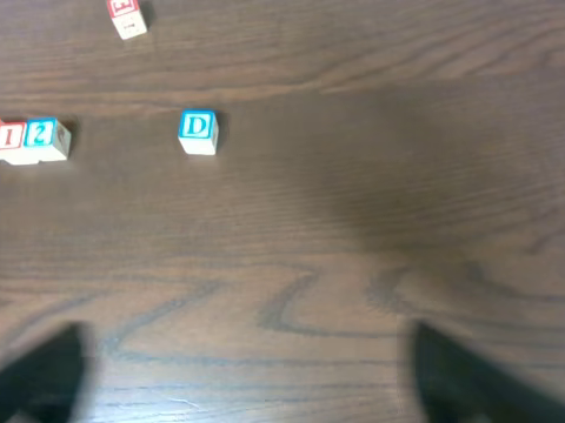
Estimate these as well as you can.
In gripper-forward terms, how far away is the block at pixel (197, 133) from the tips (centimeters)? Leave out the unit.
27.2
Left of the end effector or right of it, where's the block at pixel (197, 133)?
left
